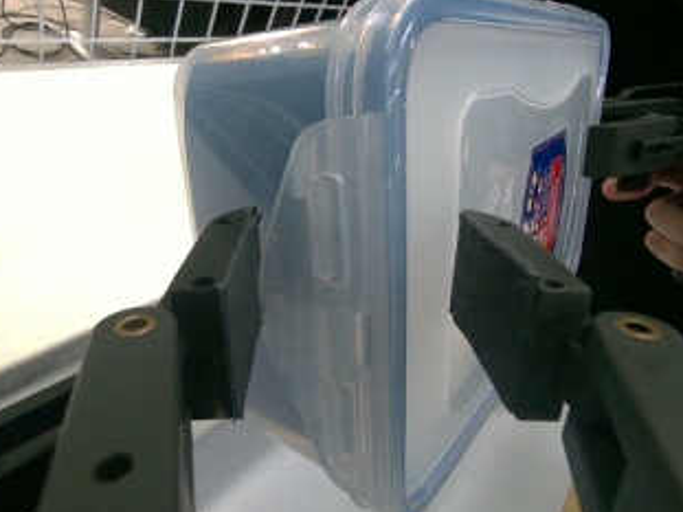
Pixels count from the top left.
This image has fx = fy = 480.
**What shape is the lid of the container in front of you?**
Rectangular with rounded corners

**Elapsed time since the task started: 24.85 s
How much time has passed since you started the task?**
24.85 seconds

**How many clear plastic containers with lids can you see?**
There is one clear plastic container with a lid.

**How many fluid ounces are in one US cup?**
There are 8 US fluid ounces in one US cup.

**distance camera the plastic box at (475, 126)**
162 millimetres

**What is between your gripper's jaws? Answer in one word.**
Container

